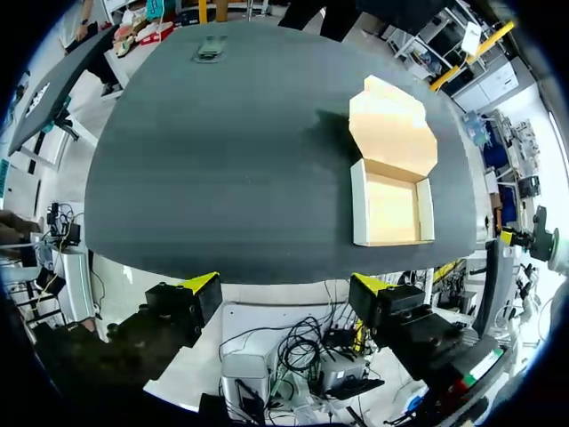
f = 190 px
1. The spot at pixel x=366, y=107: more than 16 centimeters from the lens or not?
yes
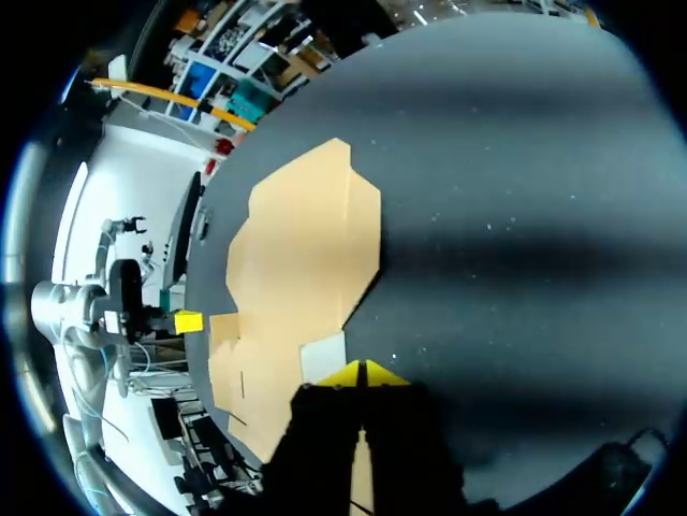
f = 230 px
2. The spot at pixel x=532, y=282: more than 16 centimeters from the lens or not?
no
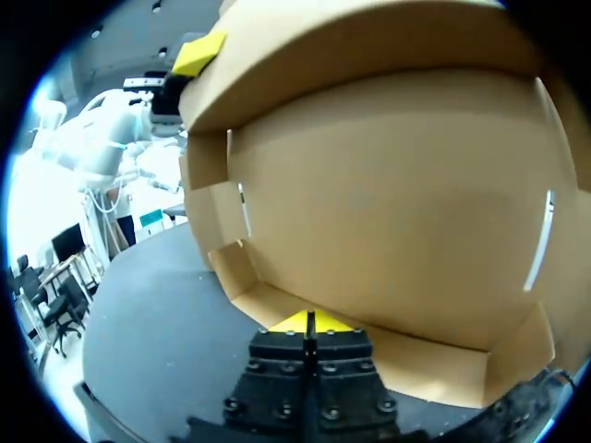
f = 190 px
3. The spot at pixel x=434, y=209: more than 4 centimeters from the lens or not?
yes
